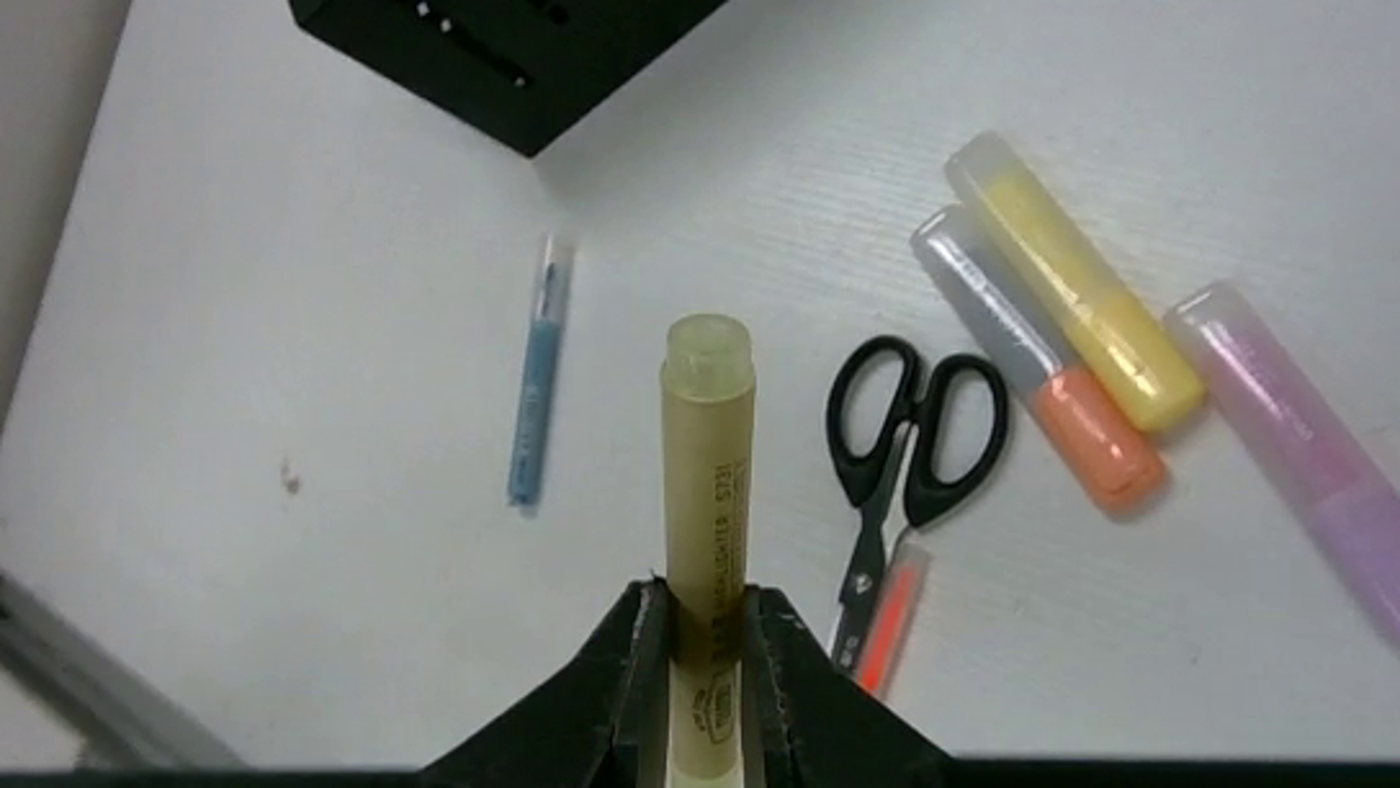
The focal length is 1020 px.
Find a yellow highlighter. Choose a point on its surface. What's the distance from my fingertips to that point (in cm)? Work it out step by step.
Where the fingertips would meet: pixel (704, 607), depth ≈ 14.9 cm
Yellow highlighter: pixel (1120, 341), depth ≈ 31.1 cm
Forward = object depth - fingertip depth = 31.1 - 14.9 = 16.2 cm
Right of the fingertips ≈ 12.8 cm
Down from the fingertips ≈ -5.9 cm
Total distance = sqrt(forward^2 + right^2 + down^2) = sqrt(16.2^2 + 12.8^2 + (-5.9)^2) = 21.5 cm
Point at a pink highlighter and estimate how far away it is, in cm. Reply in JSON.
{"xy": [1372, 539], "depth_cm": 27.4}
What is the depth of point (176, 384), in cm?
57.4
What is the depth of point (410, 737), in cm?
45.7
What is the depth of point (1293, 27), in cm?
31.2
